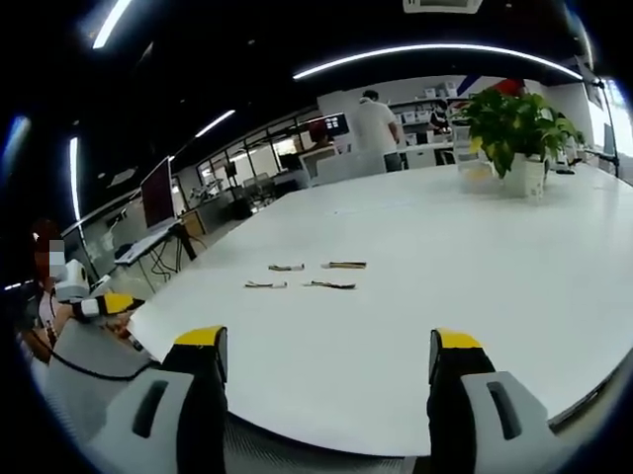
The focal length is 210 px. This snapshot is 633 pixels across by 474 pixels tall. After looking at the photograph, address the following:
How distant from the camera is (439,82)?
3.515m

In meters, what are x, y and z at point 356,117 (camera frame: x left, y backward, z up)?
(-0.409, -2.281, 1.560)

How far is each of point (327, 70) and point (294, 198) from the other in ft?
14.920

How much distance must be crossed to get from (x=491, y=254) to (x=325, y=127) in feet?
10.820

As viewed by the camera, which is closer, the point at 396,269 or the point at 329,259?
the point at 396,269

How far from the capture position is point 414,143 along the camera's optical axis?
14.353 feet

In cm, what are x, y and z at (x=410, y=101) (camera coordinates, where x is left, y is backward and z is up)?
(-213.9, -398.8, 344.7)

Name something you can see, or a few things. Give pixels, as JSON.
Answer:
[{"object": "potted plant", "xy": [514, 133]}]

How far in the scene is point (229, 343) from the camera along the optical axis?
25.6cm

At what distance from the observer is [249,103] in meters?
4.157

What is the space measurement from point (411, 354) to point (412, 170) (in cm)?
104.2

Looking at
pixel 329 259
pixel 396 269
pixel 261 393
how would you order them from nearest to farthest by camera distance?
pixel 261 393 < pixel 396 269 < pixel 329 259

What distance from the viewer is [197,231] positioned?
4.600m

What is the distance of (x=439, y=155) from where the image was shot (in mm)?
2464

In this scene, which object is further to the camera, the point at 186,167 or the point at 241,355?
the point at 186,167

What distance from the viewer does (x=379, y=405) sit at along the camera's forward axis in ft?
0.451

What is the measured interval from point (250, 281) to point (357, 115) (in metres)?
2.556

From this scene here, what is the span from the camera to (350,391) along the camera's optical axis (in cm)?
15.9
